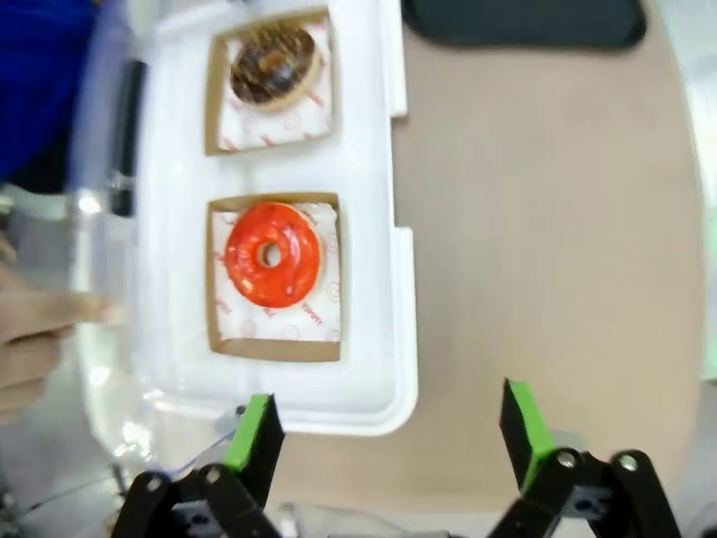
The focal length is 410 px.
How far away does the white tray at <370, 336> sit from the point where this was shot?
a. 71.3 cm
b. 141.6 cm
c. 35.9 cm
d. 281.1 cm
c
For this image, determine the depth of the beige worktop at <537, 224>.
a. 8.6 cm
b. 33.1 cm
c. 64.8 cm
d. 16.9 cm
b
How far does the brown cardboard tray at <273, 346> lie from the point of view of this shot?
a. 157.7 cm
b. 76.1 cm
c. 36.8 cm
c
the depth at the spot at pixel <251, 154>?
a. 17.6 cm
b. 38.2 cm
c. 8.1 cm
b
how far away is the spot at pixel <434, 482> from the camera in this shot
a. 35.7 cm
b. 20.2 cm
a
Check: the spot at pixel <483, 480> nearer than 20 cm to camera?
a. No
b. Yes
a
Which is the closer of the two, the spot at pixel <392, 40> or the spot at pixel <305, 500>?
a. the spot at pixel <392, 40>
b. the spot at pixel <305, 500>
a
